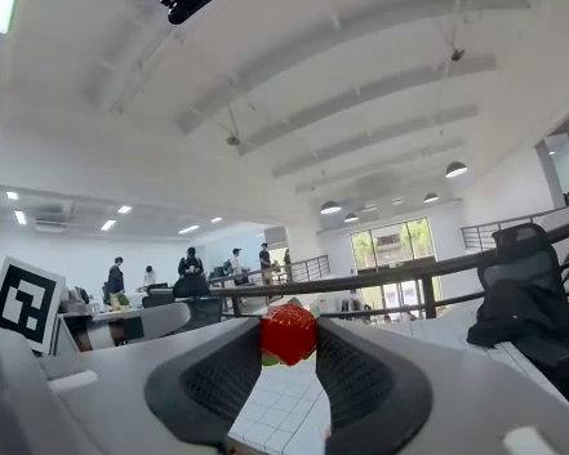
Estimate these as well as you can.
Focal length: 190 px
Of the two, the strawberry located at column 290, row 333 and point column 417, row 291, the farther is point column 417, row 291.
Seen from the camera, point column 351, row 132 lies at a depth of 4.08 meters.
For point column 412, row 117 versus point column 143, row 181, the deeper object is point column 412, row 117.
In terms of distance to the camera, between point column 438, row 70 and point column 248, row 295 the larger belongs to point column 438, row 70.
The range from the camera to point column 216, row 146 is 3.61 meters.
Taking depth into account, point column 417, row 291 and the strawberry located at column 290, row 333 are 7.62 meters apart.
